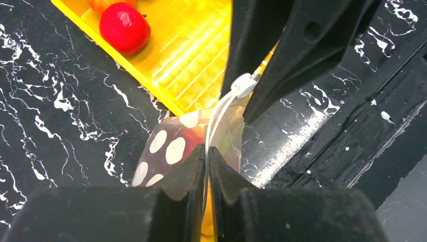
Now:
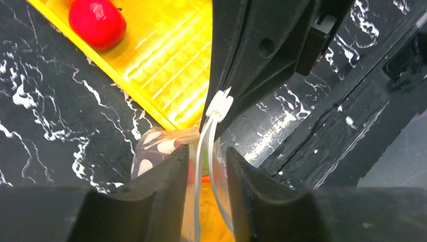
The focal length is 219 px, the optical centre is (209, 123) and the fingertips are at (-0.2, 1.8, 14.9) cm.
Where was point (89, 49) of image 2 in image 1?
[117, 54]
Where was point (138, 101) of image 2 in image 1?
[163, 101]
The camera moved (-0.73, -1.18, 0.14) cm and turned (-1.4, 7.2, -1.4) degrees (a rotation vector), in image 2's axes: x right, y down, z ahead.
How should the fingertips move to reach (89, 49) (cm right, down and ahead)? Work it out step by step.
Match in image 1: (117, 54)
Lens distortion: small
With the camera's turn undone = (117, 54) rotated by (1.4, -7.2, 1.4) degrees = (84, 41)
Shift in y = 41 - 49 = -8 px, too small to triangulate
Depth by eye ≈ 31.3 cm
Right of the camera ≈ -17.5 cm
Down from the camera ≈ -10.7 cm
From the fingertips = (right, down, depth) - fingertips = (-17.5, -10.7, 31.3) - (-0.2, 1.8, 14.9) = (-17.3, -12.5, 16.4) cm
Between the fingers? no
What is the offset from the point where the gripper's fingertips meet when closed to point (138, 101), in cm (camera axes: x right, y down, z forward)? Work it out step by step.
Match in image 1: (163, 101)
Lens distortion: small
With the camera's turn undone = (163, 101) rotated by (1.4, -7.2, 1.4) degrees = (134, 93)
Shift in y = 93 - 101 = -8 px, too small to triangulate
Depth by eye ≈ 31.2 cm
Right of the camera = (x - centre x) * depth / focal length = (138 - 209) * 31.2 / 219 = -10.1 cm
Down from the camera = (y - centre y) * depth / focal length = (101 - 123) * 31.2 / 219 = -3.1 cm
From the fingertips = (right, down, depth) - fingertips = (-10.1, -3.1, 31.2) - (-0.2, 1.8, 14.9) = (-9.9, -4.9, 16.3) cm
Between the fingers? no
